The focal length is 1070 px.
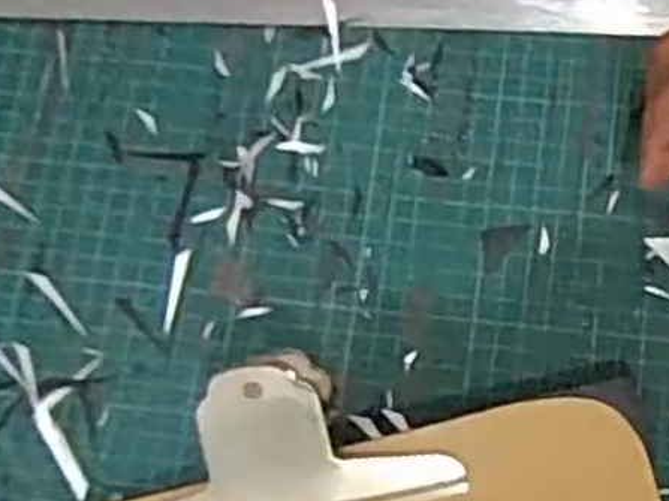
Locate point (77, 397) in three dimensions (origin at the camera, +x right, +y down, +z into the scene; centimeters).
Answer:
(-10.3, 5.9, 47.2)

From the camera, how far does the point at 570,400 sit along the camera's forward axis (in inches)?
16.67

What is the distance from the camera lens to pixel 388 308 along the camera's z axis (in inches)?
18.02

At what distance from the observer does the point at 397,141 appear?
18.59 inches

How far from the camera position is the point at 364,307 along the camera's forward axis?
46.0 centimetres

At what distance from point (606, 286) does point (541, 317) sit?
0.101 feet

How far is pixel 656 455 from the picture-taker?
42.1 cm

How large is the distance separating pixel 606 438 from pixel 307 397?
11.8cm

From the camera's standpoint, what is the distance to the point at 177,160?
48.8 centimetres

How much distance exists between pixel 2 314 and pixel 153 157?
0.294ft

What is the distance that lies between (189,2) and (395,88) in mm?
102

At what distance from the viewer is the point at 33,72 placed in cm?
51.2

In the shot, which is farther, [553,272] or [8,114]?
[8,114]

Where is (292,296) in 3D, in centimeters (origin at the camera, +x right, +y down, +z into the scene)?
(-1.6, 1.9, 46.6)

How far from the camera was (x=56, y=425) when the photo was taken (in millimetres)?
471

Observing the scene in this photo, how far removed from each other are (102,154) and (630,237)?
233 millimetres

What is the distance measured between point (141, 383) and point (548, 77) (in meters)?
0.216

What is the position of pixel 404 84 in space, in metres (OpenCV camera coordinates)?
(0.031, -0.074, 0.477)

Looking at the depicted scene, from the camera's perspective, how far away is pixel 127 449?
1.516ft
